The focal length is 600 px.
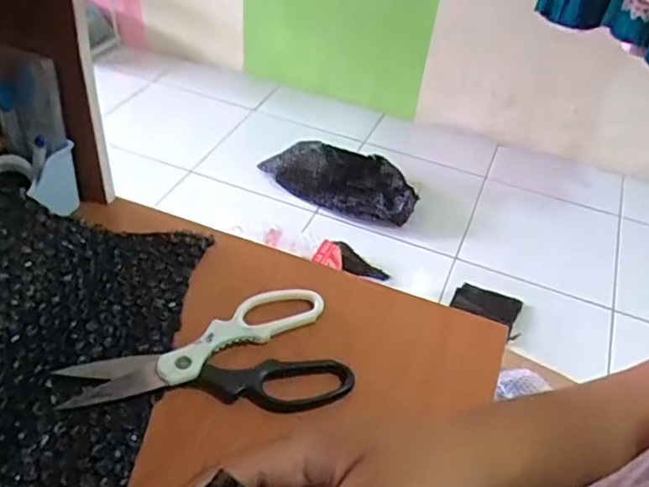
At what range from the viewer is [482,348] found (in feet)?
1.52

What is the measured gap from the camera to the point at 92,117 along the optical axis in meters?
0.49

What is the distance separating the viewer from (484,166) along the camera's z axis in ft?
6.14

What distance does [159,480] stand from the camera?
14.61 inches

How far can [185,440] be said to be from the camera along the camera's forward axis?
392 millimetres

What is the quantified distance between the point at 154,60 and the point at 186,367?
210.4 cm

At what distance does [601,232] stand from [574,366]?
50.1cm

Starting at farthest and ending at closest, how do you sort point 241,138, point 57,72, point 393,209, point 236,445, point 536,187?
1. point 241,138
2. point 536,187
3. point 393,209
4. point 57,72
5. point 236,445

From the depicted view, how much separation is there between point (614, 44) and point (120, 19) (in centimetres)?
166.8

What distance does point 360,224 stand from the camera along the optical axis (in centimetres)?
164.0

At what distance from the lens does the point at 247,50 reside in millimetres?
2279

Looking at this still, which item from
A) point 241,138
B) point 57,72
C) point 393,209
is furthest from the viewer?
point 241,138

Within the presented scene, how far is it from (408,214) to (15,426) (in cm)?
134.3

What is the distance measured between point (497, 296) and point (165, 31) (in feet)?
5.04

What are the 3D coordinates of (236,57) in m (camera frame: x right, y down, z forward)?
(-0.335, -0.706, 2.280)

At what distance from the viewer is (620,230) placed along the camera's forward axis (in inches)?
67.65

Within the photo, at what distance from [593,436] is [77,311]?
35.7 centimetres

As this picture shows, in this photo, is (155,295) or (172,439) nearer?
(172,439)

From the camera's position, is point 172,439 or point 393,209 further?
point 393,209

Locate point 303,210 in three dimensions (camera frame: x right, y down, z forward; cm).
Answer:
(-5.8, -9.2, 167.2)

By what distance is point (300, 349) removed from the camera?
0.45 metres

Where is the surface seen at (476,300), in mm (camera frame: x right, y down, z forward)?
(371, 138, 1467)

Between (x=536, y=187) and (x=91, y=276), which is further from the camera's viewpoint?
(x=536, y=187)
